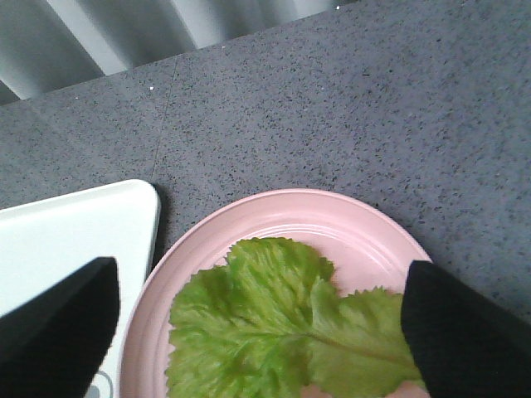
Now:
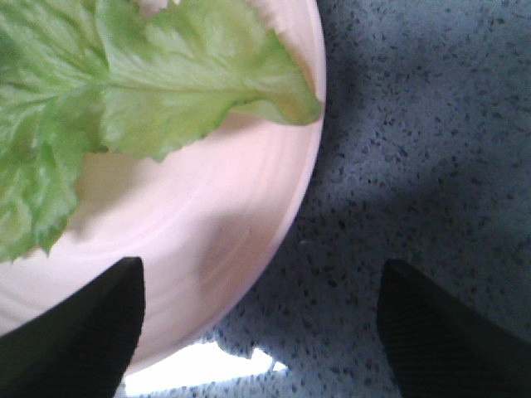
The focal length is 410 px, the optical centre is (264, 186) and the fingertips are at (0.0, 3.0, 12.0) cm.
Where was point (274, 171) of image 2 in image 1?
out of view
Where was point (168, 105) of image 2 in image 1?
[357, 365]
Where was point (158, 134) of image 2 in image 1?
[352, 386]
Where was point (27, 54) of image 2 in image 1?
[257, 301]
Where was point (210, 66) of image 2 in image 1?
[381, 340]
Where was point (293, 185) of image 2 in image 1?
out of view
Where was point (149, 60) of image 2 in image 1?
[340, 326]
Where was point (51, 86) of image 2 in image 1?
[268, 326]
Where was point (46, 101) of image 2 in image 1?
[263, 335]
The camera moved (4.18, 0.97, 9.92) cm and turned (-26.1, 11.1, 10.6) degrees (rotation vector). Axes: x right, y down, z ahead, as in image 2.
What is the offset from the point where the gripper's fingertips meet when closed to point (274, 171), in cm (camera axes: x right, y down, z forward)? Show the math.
In image 1: out of view, so can't triangulate
Depth: about 14.7 cm
Right of the camera = (x - centre x) * depth / focal length = (274 - 264) * 14.7 / 410 = 0.4 cm
Down from the camera = (y - centre y) * depth / focal length = (171 - 186) * 14.7 / 410 = -0.5 cm
Offset = (right, down, depth) - fingertips = (0.4, -0.5, 14.7) - (0.0, 3.0, 12.0) = (0.4, -3.5, 2.7) cm
Would the fingertips close on that exact spot? no
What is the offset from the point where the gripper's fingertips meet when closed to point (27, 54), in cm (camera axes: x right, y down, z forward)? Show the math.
In image 1: (257, 301)
Lens distortion: small
With the camera's turn undone = (257, 301) rotated by (26.1, -11.1, -10.6) degrees = (180, 118)
Shift in x = 180 - 27 = 153 px
Pixels from centre = 180 - 264 = -84 px
Depth = (focal length * move right - pixels from centre * move ahead) / shift = (410 * 4.18 - (-84) * 9.92) / 153 = (1713.8 - (-833.28)) / 153 = 2547.08 / 153 = 16.6 cm
Right of the camera = (x - centre x) * depth / focal length = (27 - 264) * 16.6 / 410 = -9.6 cm
Down from the camera = (y - centre y) * depth / focal length = (54 - 186) * 16.6 / 410 = -5.3 cm
Offset = (right, down, depth) - fingertips = (-9.6, -5.3, 16.6) - (0.0, 3.0, 12.0) = (-9.6, -8.3, 4.6) cm
Would the fingertips close on that exact spot? no
